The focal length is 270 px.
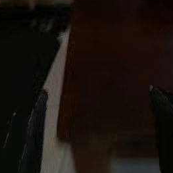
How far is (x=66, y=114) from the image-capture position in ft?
0.908

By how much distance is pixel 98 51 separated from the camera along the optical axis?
34.3 cm

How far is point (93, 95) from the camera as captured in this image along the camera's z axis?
0.288 meters

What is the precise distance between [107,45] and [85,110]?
0.110 meters

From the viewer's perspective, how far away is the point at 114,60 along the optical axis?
32.4 centimetres

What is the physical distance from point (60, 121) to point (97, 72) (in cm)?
7.5

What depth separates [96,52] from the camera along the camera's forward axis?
341 mm

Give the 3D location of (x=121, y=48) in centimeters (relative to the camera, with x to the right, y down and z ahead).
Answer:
(4.4, -4.8, 33.9)

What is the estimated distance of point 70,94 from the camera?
29.7 cm

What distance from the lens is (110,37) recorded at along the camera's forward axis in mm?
361

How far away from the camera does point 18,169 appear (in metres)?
0.070

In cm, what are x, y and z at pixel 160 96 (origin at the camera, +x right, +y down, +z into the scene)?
(2.8, 0.4, 10.3)

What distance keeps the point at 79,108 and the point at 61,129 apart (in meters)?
0.030

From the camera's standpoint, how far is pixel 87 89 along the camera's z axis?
0.296 meters

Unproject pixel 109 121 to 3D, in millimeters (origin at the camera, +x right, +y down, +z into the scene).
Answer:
(21, 33, 260)
